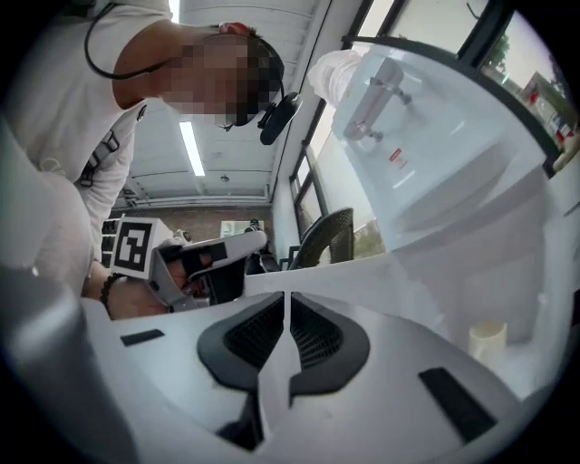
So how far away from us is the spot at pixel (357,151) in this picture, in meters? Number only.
0.311
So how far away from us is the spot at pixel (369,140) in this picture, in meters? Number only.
0.288
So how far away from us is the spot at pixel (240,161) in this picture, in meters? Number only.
2.714
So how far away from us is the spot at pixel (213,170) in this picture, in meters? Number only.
2.774
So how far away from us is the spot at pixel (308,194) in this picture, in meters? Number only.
2.320
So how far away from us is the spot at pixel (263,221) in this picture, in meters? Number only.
3.522
